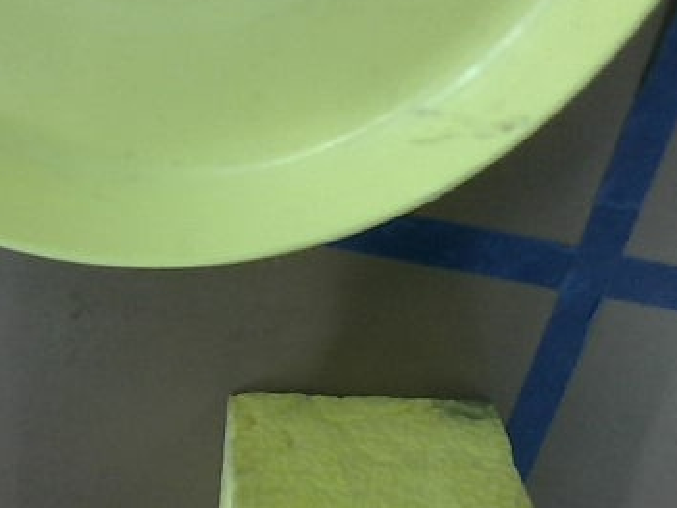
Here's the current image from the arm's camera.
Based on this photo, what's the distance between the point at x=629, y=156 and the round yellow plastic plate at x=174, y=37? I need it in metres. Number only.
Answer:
0.090
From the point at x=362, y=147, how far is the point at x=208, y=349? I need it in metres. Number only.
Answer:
0.056
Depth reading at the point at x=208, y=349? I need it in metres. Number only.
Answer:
0.186
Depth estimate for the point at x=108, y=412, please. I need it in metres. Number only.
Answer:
0.190
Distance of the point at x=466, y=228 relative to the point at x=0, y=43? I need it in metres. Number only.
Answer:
0.093
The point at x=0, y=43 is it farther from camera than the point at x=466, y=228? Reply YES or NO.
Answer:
NO.
